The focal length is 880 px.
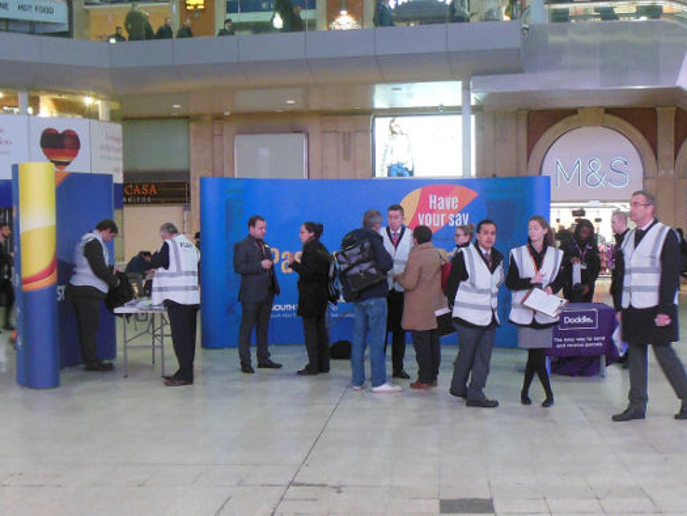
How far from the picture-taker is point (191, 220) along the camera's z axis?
2421 centimetres

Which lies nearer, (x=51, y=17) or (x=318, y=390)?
(x=318, y=390)

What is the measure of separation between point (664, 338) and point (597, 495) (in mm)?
2090

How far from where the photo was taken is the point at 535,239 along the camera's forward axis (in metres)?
7.27

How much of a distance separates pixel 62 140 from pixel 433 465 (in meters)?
15.7

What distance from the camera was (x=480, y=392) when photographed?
7366 millimetres

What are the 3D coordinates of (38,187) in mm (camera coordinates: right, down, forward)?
(-2863, -658, 8319)

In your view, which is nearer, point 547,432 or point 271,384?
point 547,432

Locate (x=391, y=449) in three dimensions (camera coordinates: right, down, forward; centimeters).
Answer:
(33, 131, 601)

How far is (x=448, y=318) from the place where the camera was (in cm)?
827

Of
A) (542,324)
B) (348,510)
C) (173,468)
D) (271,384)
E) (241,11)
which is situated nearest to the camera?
(348,510)

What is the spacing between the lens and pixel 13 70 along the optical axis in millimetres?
17573

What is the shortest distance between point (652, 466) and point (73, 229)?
649 cm

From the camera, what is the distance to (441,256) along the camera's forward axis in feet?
26.9

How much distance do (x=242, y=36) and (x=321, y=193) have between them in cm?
684

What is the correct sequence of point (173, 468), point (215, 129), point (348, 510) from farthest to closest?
point (215, 129) → point (173, 468) → point (348, 510)

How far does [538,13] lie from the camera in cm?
1683

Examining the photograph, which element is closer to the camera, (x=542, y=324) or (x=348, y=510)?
(x=348, y=510)

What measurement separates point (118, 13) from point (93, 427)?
12592 mm

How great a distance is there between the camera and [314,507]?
4.82 metres

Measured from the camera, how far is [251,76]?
1770 centimetres

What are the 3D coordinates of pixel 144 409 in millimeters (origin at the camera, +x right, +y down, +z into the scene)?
(-1691, 1286, 7520)

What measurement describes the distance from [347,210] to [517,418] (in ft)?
15.8
